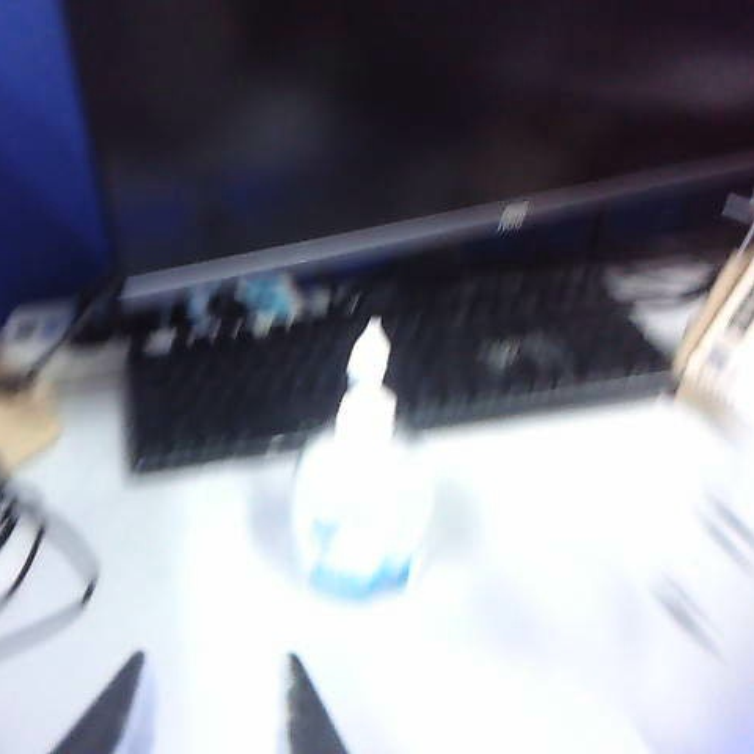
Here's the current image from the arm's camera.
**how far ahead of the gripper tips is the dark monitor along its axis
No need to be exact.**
41 cm

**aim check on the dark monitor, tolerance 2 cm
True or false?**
true

